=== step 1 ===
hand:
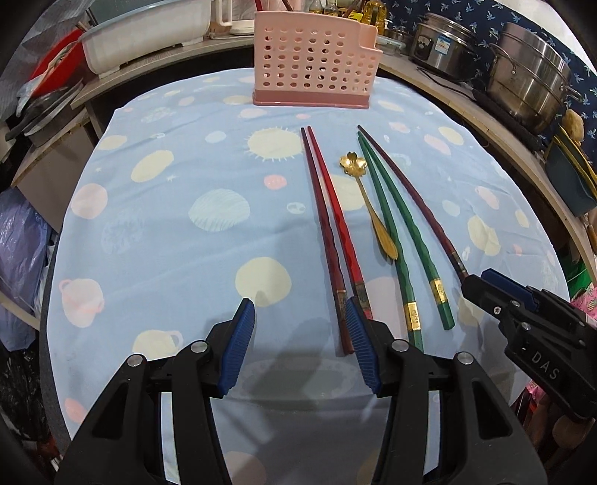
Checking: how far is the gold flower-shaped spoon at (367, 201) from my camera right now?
196 millimetres
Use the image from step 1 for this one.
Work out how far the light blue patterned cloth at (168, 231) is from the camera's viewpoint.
161 millimetres
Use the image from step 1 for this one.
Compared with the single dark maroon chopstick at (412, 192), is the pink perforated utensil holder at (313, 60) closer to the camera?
no
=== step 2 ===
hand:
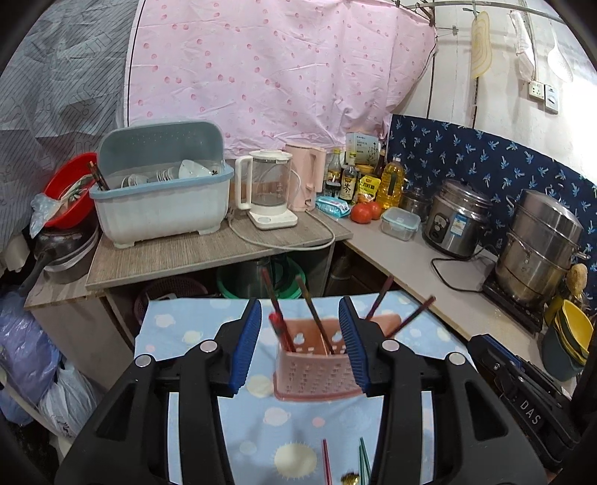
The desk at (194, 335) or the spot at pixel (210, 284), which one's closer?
the desk at (194, 335)
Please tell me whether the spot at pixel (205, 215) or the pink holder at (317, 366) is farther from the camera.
the spot at pixel (205, 215)
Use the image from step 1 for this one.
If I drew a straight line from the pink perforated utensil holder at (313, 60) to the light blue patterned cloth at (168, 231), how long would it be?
281 millimetres
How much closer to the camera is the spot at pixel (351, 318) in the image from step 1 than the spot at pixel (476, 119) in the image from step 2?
662 millimetres
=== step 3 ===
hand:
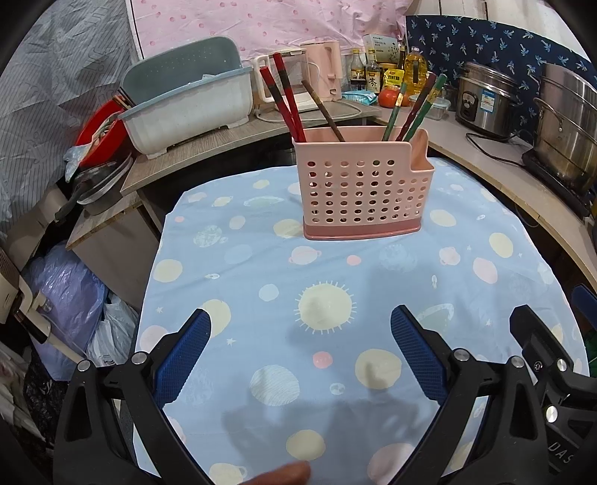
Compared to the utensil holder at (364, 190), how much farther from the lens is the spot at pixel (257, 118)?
373 millimetres
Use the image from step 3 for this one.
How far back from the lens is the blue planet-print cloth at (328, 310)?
255 millimetres
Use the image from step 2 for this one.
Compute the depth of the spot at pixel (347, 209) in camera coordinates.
953 millimetres
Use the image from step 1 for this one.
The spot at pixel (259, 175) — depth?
202 millimetres
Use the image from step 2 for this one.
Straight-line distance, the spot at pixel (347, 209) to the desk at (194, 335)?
765 millimetres
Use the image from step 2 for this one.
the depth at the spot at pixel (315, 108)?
881 millimetres
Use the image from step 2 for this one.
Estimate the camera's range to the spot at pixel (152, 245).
549 millimetres
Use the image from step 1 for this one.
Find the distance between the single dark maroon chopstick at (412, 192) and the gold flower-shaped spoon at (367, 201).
55 millimetres
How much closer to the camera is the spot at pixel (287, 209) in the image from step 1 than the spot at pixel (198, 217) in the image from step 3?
228 millimetres
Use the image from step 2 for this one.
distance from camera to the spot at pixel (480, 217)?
643 millimetres
